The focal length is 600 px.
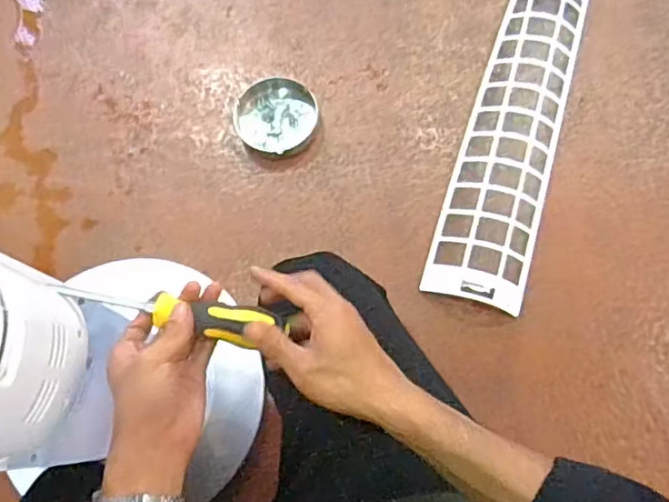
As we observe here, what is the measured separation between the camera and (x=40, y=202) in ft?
2.862

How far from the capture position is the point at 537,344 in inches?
30.64

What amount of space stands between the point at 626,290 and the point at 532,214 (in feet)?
0.525

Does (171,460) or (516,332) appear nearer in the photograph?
(171,460)

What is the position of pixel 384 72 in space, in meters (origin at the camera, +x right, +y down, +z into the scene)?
(0.075, -0.271, 0.907)

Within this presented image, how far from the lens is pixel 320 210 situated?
0.847 m

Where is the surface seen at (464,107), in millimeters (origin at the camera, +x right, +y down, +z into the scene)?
(192, -212, 885)

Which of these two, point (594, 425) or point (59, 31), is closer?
point (594, 425)

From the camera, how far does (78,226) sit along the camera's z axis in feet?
2.825

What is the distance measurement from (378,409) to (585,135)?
611 mm

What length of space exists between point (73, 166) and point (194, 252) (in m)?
0.229

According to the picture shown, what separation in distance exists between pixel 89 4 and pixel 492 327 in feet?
2.593

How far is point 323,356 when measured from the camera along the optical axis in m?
0.429

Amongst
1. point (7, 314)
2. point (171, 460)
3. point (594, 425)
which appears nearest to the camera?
point (7, 314)

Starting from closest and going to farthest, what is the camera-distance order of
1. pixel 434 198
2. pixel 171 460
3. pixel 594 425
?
pixel 171 460, pixel 594 425, pixel 434 198

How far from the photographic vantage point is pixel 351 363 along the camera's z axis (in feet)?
1.401

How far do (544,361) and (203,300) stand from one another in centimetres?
48.6

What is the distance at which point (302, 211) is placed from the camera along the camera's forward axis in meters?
0.847

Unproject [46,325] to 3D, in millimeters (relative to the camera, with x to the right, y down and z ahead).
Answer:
(-206, 53, 428)

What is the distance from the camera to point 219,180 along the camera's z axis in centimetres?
87.9

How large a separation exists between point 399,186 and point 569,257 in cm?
24.9

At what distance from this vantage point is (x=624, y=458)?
734 mm

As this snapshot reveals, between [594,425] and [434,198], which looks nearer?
[594,425]
